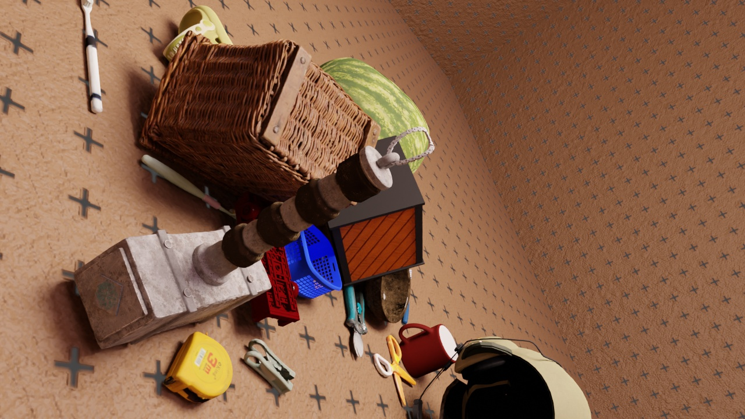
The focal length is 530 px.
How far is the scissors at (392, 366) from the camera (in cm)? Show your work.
Opposite edges: (388, 335), (405, 406)
Physical size across the view ≈ 12.5 cm
Size in pixels = √((405 - 388)² + (406 - 335)²) = 73 px
Distance = focal length · physical size / size in pixels = 530 · 12.5 / 73 = 90.8 cm
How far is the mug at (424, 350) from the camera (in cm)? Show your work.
Opposite edges: (399, 346), (456, 346)
Physical size across the view ≈ 10.3 cm
Size in pixels = 456 - 399 = 57 px
Distance = focal length · physical size / size in pixels = 530 · 10.3 / 57 = 95.8 cm
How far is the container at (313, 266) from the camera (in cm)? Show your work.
Opposite edges: (303, 230), (323, 294)
Physical size across the view ≈ 9.5 cm
Size in pixels = √((323 - 303)² + (294 - 230)²) = 67 px
Distance = focal length · physical size / size in pixels = 530 · 9.5 / 67 = 75.1 cm
